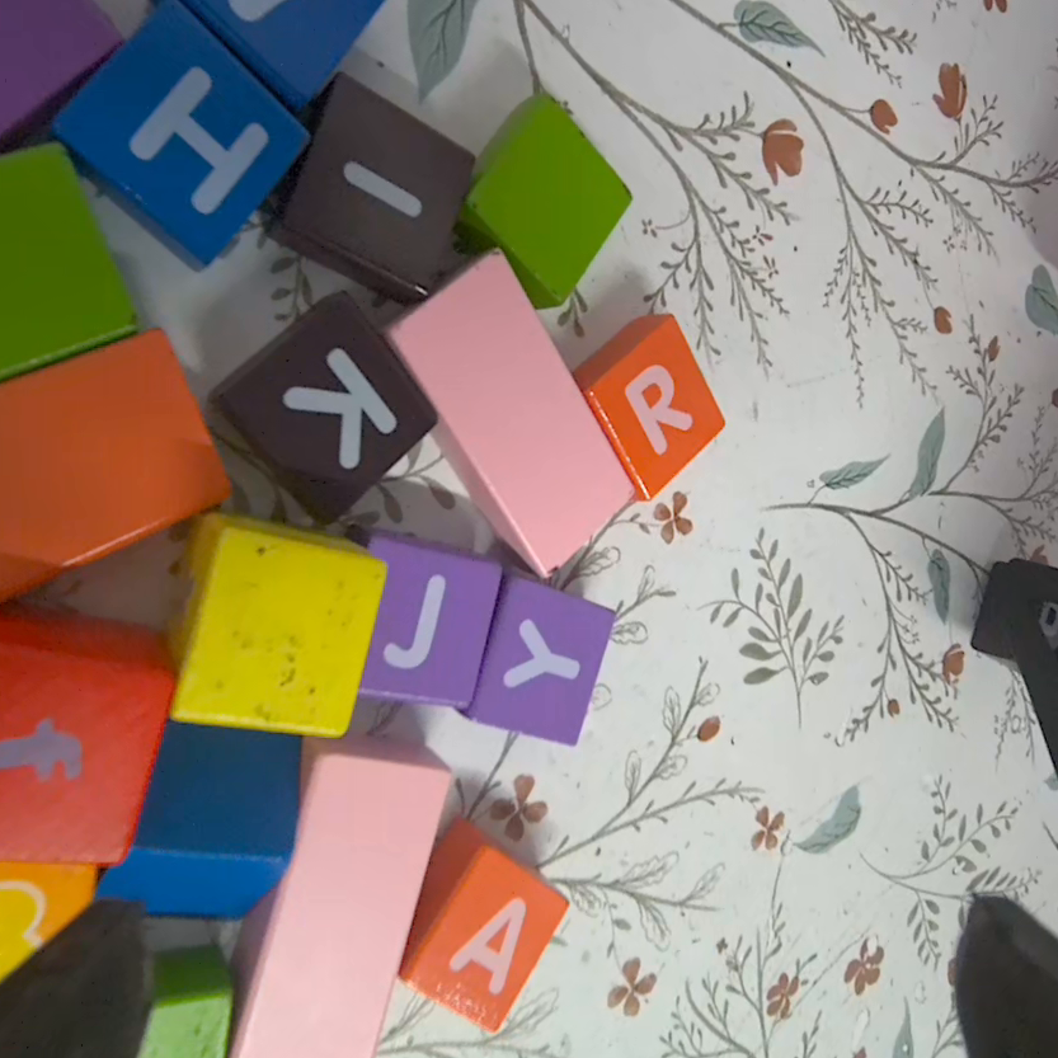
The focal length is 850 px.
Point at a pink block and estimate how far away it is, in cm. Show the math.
Location: (508, 418)
Opposite edges: (438, 291), (584, 545)
Size in the image = sqrt((584 - 438)**2 + (545 - 291)**2) = 293 px
Actual size ~ 5.9 cm
Depth = focal length * actual size / size in the image = 850 * 5.9 / 293 = 17.1 cm
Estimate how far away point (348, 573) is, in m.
0.145
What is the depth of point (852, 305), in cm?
24.6
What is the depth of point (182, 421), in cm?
14.4
